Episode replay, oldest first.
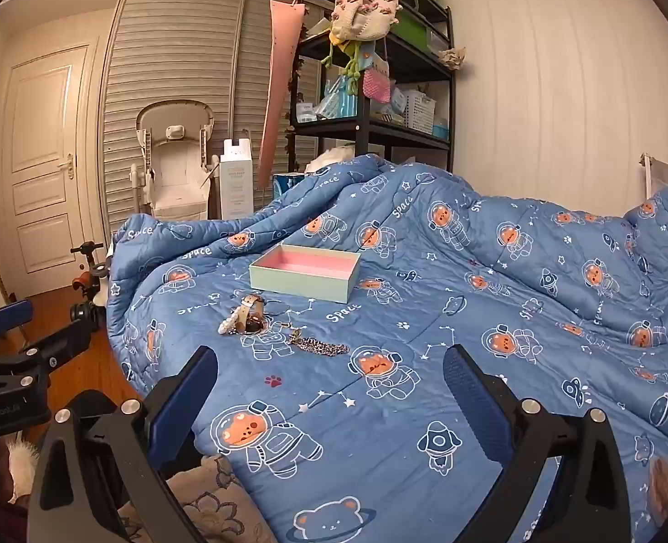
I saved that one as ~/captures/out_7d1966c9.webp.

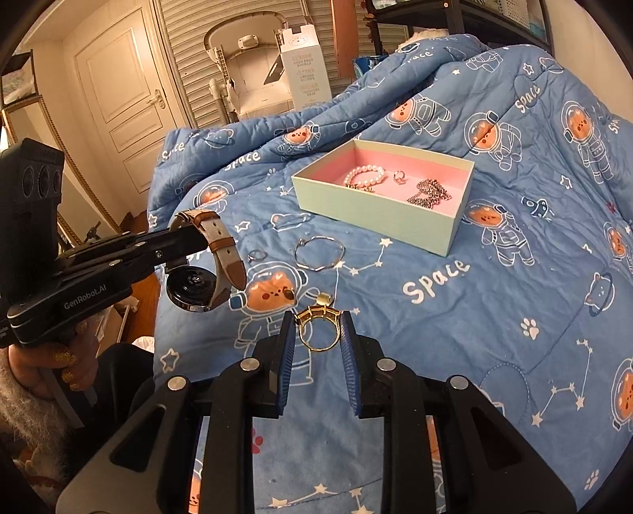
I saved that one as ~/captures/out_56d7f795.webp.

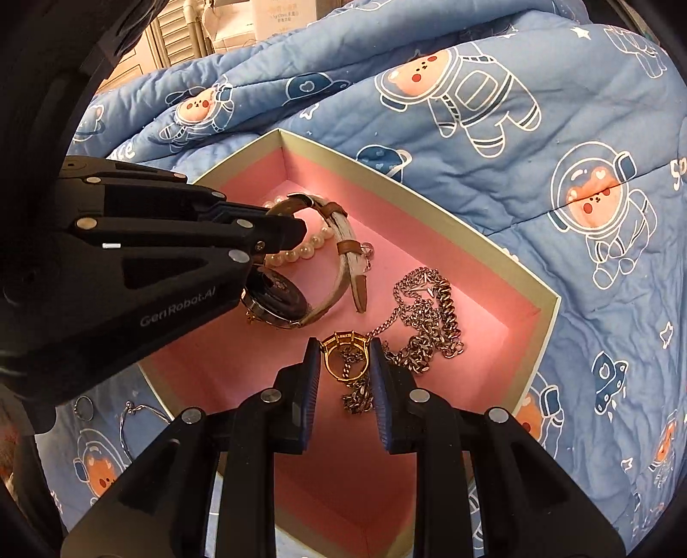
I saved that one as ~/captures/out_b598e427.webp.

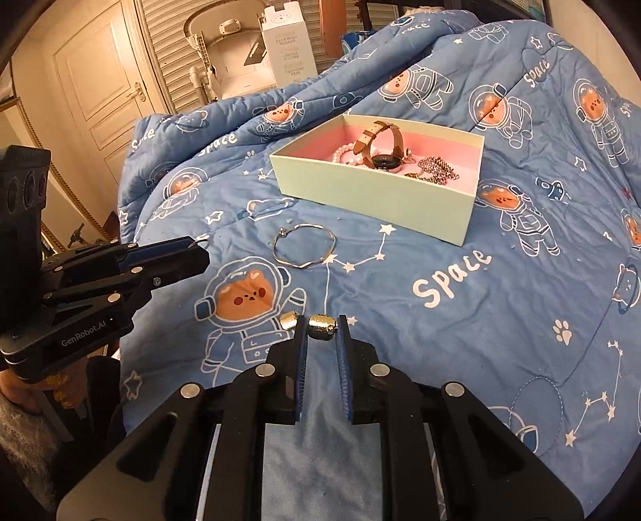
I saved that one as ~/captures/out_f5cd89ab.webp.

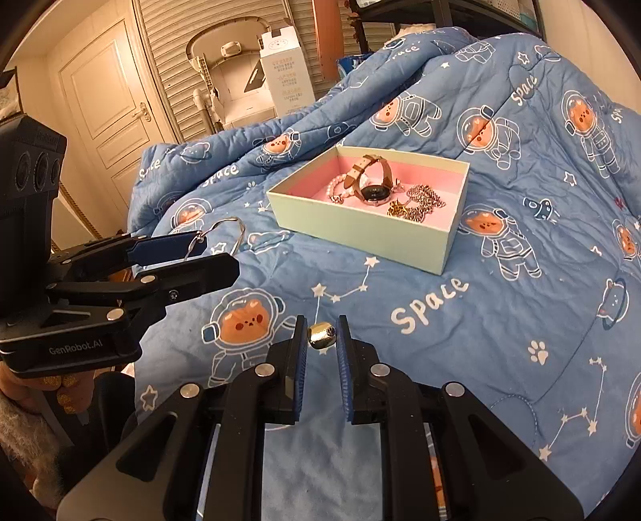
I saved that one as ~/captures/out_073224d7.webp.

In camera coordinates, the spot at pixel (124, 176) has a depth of 63.9 inches.
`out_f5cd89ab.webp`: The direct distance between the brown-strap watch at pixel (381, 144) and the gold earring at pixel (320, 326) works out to 11.0 inches.
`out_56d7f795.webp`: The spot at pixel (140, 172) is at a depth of 69.2 inches.
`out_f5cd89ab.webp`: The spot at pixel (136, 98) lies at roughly 49.3 inches from the camera.
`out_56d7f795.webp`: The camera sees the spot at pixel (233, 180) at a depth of 15.3 inches.
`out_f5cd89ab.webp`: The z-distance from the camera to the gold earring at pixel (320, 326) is 4.6 inches.
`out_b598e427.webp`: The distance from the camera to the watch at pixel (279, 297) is 4.7 inches.
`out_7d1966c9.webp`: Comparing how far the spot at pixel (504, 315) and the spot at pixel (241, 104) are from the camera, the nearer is the spot at pixel (504, 315).
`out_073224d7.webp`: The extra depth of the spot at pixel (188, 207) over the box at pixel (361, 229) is 5.4 inches.
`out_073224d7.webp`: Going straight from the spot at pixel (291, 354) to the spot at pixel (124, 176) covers 97.0 inches.
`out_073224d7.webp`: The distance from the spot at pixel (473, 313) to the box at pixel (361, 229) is 4.8 inches.
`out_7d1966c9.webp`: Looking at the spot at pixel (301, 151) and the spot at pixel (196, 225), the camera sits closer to the spot at pixel (196, 225).
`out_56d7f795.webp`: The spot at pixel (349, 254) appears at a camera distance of 9.6 inches.
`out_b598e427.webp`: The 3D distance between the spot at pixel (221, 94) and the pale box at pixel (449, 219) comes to 8.3 inches.
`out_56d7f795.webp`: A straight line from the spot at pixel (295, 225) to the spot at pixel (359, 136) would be 9.2 inches long.
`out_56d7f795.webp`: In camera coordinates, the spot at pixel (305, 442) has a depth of 4.9 inches.
